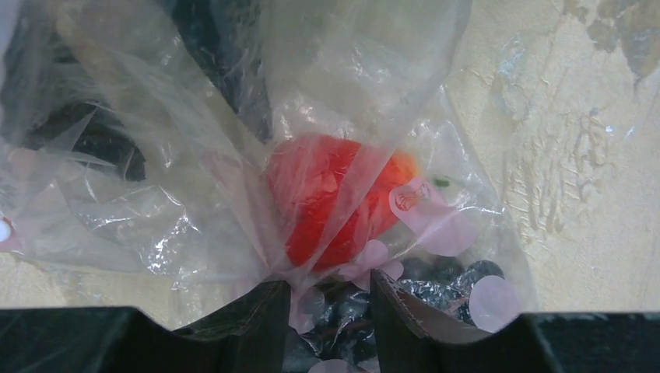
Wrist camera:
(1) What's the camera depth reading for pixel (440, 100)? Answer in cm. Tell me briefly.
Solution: That's 18.4 cm.
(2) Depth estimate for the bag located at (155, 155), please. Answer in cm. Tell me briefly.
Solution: It's 17.6 cm away.
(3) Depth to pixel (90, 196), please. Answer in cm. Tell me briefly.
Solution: It's 17.4 cm away.
